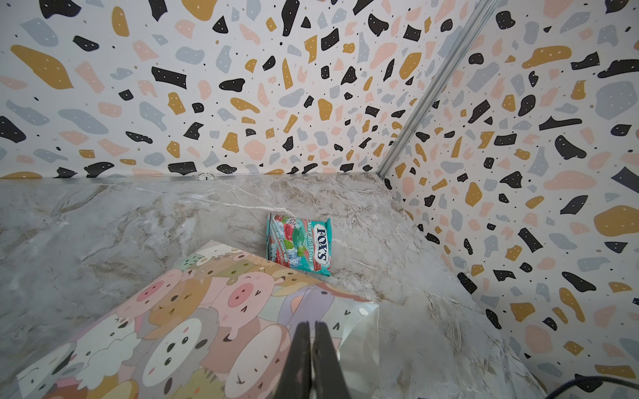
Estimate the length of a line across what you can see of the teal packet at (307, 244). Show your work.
True size: about 14.0 cm
Endpoints: (267, 241), (331, 247)
Size in the image = sqrt((331 - 267)^2 + (247 - 241)^2) = 64 px
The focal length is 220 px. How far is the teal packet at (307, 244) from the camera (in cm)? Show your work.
Depth = focal length * true size / size in the image = 220 * 14.0 / 64 = 48.1 cm
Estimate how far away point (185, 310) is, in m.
0.208
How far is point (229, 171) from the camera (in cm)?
60.1
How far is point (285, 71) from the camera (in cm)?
48.0
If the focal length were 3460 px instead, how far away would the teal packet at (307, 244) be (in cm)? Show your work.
Depth = focal length * true size / size in the image = 3460 * 14.0 / 64 = 756.9 cm
